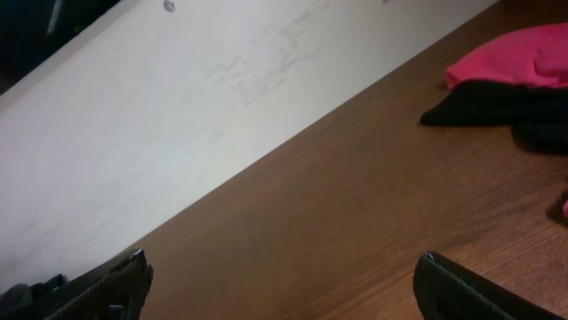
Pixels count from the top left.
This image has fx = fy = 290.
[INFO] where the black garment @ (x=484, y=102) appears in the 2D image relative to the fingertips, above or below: above
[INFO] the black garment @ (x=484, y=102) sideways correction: right by 243 millimetres
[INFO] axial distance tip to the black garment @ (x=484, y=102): 272 millimetres
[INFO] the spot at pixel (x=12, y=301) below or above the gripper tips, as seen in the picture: below
